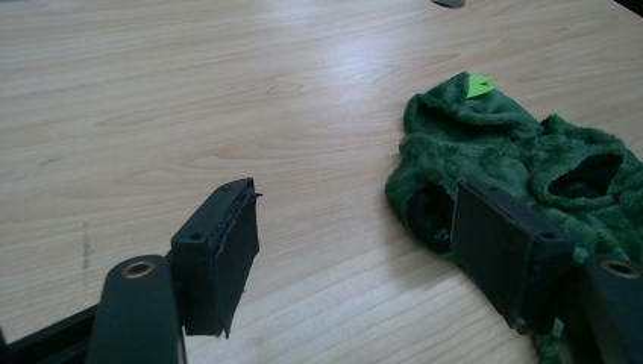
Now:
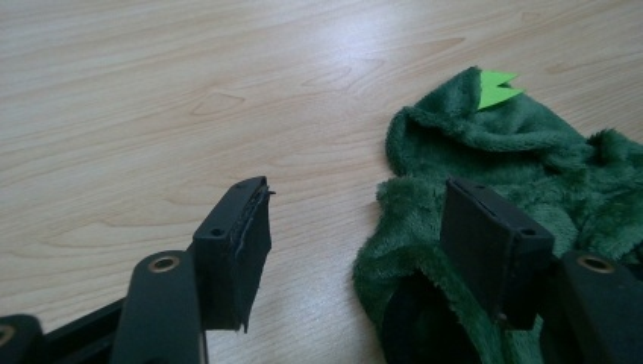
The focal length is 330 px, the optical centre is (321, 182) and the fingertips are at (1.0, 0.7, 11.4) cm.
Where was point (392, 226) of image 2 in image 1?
[410, 162]
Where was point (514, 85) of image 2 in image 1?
[491, 84]
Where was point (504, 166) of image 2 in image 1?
[483, 136]
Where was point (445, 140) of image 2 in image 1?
[443, 117]
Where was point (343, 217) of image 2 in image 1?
[377, 162]
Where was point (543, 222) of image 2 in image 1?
[507, 167]
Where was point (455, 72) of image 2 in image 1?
[452, 75]
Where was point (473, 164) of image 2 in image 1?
[463, 134]
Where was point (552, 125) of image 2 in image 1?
[516, 111]
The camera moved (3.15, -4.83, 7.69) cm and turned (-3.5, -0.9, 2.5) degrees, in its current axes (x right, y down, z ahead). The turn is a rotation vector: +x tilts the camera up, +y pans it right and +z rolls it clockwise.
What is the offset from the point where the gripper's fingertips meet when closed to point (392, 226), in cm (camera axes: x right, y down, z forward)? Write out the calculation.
Match in image 1: (410, 162)
Lens distortion: small
With the camera's turn undone = (410, 162) rotated by (3.5, 0.9, -2.5) degrees = (415, 138)
Disparity in y = 138 - 226 = -88 px
Pixels from centre = 138 - 182 = -44 px
Depth = (focal length * move down - pixels from centre * move ahead) / disparity = (330 * (-4.83) - (-44) * 7.69) / (-88) = (-1593.9 - (-338.36)) / (-88) = -1255.54 / (-88) = 14.3 cm
Right of the camera = (x - centre x) * depth / focal length = (392 - 321) * 14.3 / 330 = 3.1 cm
Down from the camera = (y - centre y) * depth / focal length = (226 - 182) * 14.3 / 330 = 1.9 cm
Offset = (right, down, depth) - fingertips = (3.1, 1.9, 14.3) - (1.0, 0.7, 11.4) = (2.1, 1.2, 2.9) cm
If I closed now, would that point be between the fingertips? no
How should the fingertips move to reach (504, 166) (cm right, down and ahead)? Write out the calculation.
Match in image 1: (483, 136)
Lens distortion: small
With the camera's turn undone = (483, 136) rotated by (3.5, 0.9, -2.5) degrees = (489, 107)
Disparity in y = 107 - 166 = -59 px
Pixels from centre = 107 - 182 = -75 px
Depth = (focal length * move down - pixels from centre * move ahead) / disparity = (330 * (-4.83) - (-75) * 7.69) / (-59) = (-1593.9 - (-576.75)) / (-59) = -1017.15 / (-59) = 17.2 cm
Right of the camera = (x - centre x) * depth / focal length = (504 - 321) * 17.2 / 330 = 9.5 cm
Down from the camera = (y - centre y) * depth / focal length = (166 - 182) * 17.2 / 330 = -0.8 cm
Offset = (right, down, depth) - fingertips = (9.5, -0.8, 17.2) - (1.0, 0.7, 11.4) = (8.5, -1.5, 5.8) cm
If I closed now, would that point be between the fingertips? no
